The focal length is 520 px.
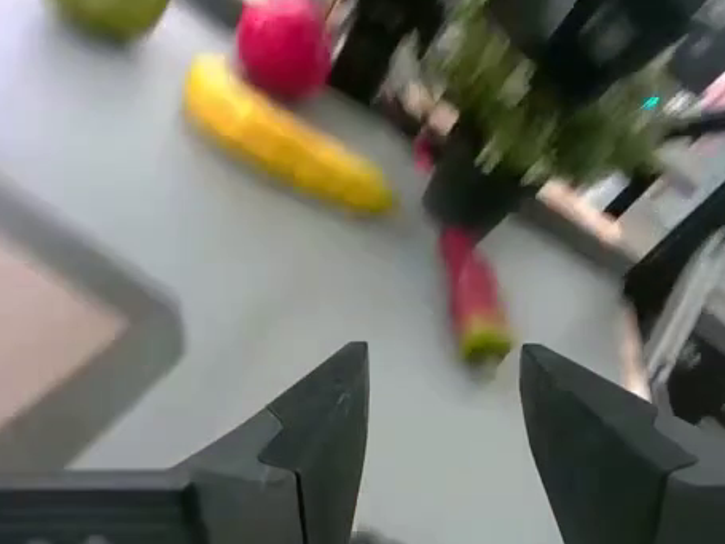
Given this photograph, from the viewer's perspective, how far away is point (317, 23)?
41.9cm

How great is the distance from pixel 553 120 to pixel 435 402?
0.192m

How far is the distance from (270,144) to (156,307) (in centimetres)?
14.4

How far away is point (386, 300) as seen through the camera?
12.80 inches

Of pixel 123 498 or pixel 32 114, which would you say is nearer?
pixel 123 498

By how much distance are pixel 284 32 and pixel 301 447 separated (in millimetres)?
405

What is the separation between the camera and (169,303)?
252mm

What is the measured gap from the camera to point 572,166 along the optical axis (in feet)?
1.113

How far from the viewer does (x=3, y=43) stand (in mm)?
328

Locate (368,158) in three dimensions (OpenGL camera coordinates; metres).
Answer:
(0.006, 0.098, -0.448)

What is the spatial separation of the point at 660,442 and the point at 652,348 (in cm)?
41.8

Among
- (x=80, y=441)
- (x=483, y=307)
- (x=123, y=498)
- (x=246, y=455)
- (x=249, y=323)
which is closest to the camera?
(x=123, y=498)

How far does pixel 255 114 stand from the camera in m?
0.345

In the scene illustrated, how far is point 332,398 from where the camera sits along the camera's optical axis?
79 millimetres

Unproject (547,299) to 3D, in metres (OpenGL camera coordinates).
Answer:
(0.155, -0.023, -0.422)

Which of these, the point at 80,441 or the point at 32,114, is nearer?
the point at 80,441

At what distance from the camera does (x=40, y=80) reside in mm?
321

